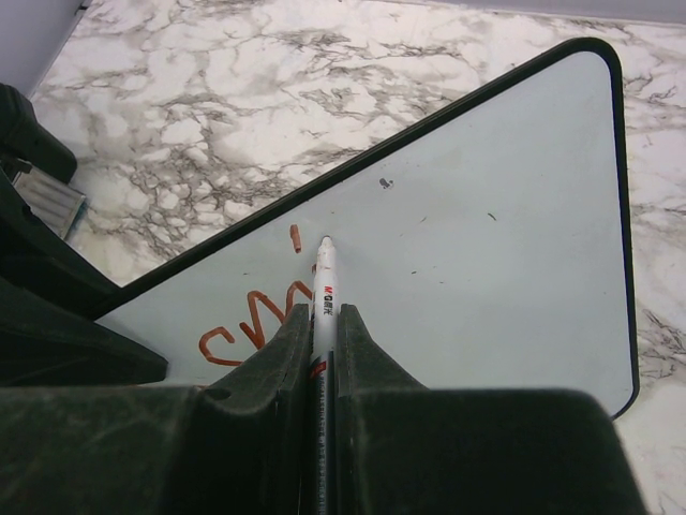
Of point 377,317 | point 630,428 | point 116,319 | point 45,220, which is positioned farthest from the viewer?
point 45,220

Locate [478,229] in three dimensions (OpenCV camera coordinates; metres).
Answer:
(0.065, -0.015, 0.207)

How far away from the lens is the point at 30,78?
617 millimetres

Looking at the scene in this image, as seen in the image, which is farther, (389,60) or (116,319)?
(389,60)

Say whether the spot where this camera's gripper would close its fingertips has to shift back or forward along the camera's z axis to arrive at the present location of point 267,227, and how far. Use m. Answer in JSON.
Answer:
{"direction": "forward", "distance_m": 0.031}

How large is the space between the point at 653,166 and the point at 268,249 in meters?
0.431

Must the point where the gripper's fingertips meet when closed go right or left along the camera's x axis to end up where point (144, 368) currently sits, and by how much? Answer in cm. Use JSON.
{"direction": "left", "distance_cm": 8.3}

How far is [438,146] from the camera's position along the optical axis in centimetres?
18.3

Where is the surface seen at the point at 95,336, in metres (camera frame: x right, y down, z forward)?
(-0.098, 0.030, 0.163)

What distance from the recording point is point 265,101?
53.0 cm

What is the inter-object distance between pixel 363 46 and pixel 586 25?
268 mm

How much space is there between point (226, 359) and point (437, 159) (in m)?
0.137

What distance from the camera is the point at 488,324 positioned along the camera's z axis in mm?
238

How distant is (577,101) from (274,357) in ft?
0.580

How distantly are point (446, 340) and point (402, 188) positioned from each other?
0.096 metres

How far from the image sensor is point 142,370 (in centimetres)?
18.4

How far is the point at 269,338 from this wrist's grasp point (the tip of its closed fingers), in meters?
0.068

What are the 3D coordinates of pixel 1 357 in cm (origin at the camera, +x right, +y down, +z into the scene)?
(-11.8, 3.4, 14.3)

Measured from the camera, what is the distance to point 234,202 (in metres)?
0.487

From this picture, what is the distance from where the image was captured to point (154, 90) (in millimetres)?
566

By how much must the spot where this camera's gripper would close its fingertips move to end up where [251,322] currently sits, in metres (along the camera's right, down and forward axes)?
(-0.039, 0.010, 0.050)

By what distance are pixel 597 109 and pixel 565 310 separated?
117 mm

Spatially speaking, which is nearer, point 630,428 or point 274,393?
point 274,393

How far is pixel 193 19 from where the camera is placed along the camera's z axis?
603mm

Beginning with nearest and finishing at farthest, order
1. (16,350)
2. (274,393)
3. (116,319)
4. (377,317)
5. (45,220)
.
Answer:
(274,393), (16,350), (116,319), (377,317), (45,220)

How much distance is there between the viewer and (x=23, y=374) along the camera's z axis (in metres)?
0.153

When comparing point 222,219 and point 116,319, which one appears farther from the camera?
point 222,219
